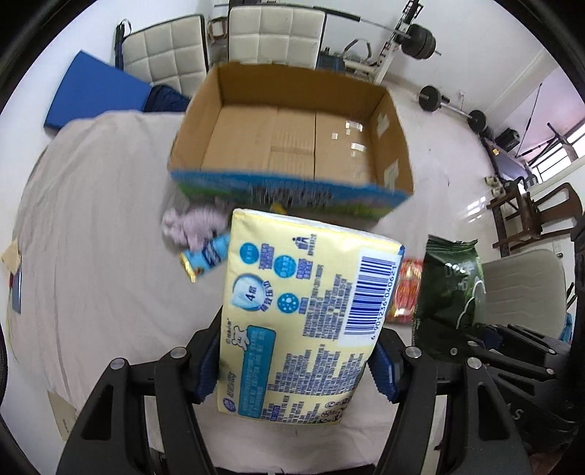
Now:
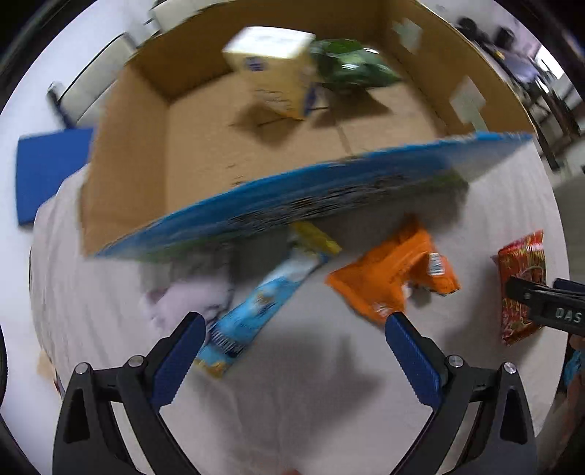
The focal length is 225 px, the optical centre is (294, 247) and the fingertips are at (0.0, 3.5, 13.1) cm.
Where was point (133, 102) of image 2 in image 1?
[209, 96]
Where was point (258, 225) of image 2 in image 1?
[258, 194]
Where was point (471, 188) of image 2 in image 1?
[379, 221]
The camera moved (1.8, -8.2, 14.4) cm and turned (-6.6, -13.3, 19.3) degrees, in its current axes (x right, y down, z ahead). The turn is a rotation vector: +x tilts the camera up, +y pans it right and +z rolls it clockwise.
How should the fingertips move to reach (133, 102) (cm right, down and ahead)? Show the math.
Same point in image 1: (209, 96)
Lens distortion: too large to triangulate
Depth ≈ 16.1 cm
Right of the camera ≈ -17.9 cm
Down from the camera ≈ -16.1 cm
From the fingertips = (right, down, depth) - fingertips = (-17.9, -16.1, 16.1) - (0.0, 3.5, 13.1) = (-17.9, -19.6, 3.0) cm
Between the fingers? no
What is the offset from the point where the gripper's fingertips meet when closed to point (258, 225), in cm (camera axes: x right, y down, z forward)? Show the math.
Same point in image 1: (258, 194)
Lens distortion: small
Without the rotation = (258, 194) rotated by (6.6, 13.3, -19.3) degrees = (289, 174)
Shift in y = 174 - 225 = -51 px
Pixels from centre = 174 - 247 = -73 px
Depth = (focal length · move down - pixels from centre · move ahead) / shift = (225 · (-8.2) - (-73) · 14.4) / (-51) = (-1845 - (-1051.2)) / (-51) = -793.8 / (-51) = 15.6 cm
Right of the camera = (x - centre x) · depth / focal length = (258 - 294) · 15.6 / 225 = -2.5 cm
Down from the camera = (y - centre y) · depth / focal length = (225 - 247) · 15.6 / 225 = -1.5 cm
From the fingertips = (right, down, depth) - fingertips = (-2.5, -1.5, 15.6) - (0.0, 3.5, 13.1) = (-2.5, -5.0, 2.5) cm
Between the fingers? no
